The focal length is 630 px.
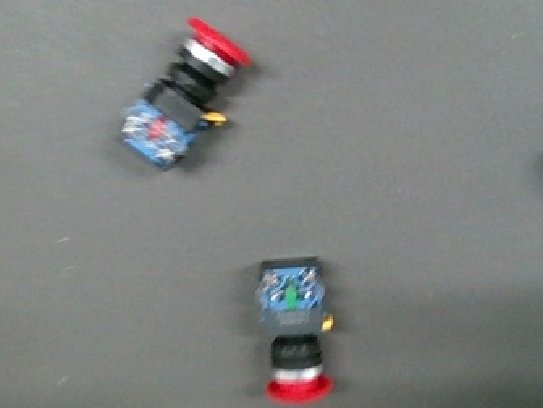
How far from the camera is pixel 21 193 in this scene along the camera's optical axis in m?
0.367

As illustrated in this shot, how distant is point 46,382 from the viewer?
380 mm

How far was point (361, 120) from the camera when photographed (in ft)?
1.171

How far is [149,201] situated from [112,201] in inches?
0.84

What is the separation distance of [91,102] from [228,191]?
0.299 feet

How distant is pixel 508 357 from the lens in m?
0.370

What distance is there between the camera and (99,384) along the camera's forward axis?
379 millimetres

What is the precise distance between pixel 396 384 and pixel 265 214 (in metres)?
0.131

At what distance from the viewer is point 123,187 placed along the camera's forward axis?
14.37 inches

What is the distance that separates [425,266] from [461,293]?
2.8 cm

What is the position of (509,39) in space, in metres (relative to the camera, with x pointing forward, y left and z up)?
(0.349, -0.134, 0.092)

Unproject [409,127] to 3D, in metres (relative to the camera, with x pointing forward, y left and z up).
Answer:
(0.357, -0.079, 0.043)

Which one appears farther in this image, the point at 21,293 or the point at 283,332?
the point at 21,293

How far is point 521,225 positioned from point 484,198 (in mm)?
28

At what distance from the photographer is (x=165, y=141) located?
0.332 meters

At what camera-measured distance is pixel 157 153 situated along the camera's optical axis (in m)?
0.333

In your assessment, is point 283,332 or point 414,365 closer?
point 283,332

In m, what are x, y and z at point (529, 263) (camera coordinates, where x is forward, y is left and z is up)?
(0.363, -0.153, -0.035)

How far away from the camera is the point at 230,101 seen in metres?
0.358

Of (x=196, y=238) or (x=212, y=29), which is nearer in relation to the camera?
(x=212, y=29)

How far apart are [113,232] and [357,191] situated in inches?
5.64
